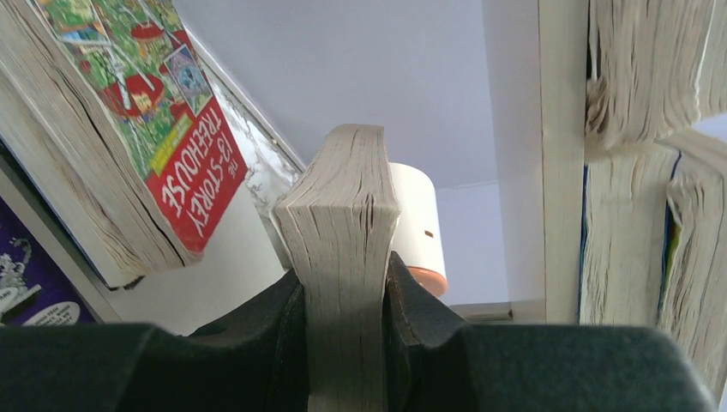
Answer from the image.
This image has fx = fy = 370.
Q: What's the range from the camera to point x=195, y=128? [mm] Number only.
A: 242
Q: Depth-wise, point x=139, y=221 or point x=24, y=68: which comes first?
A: point x=24, y=68
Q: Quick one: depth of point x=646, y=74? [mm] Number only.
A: 122
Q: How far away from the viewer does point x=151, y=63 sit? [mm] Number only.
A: 211
